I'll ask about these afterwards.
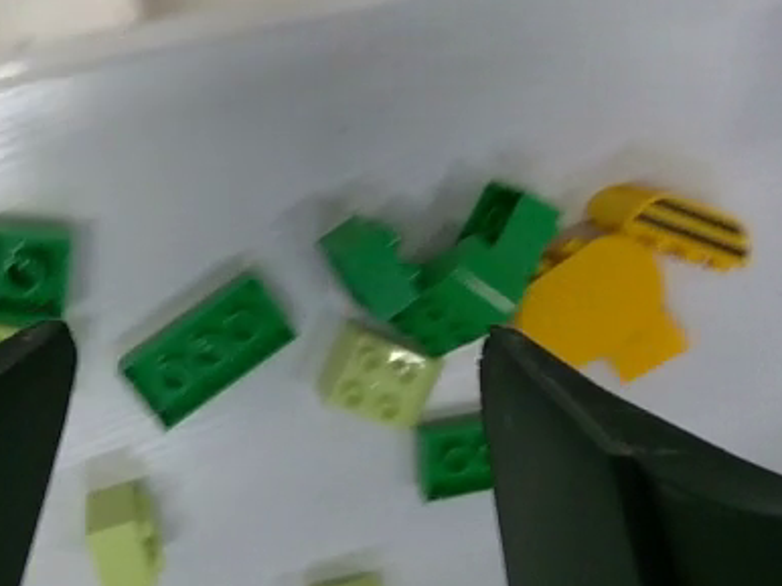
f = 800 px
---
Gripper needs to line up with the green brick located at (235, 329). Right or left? left
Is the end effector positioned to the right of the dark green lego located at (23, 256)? yes
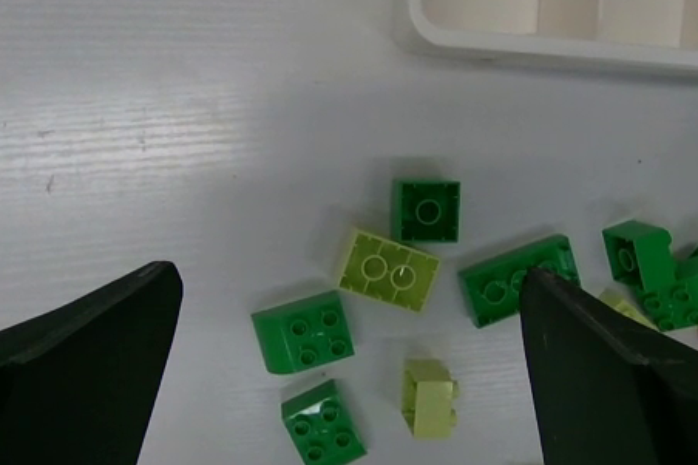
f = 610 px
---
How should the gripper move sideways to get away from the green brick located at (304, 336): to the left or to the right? right
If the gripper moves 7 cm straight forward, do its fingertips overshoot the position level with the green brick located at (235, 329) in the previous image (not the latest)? no
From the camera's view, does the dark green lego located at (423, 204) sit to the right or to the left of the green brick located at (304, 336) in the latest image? right
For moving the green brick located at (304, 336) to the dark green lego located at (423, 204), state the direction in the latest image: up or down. up
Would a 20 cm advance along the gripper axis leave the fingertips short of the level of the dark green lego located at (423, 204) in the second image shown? no
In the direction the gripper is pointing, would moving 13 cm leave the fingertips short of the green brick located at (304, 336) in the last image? no
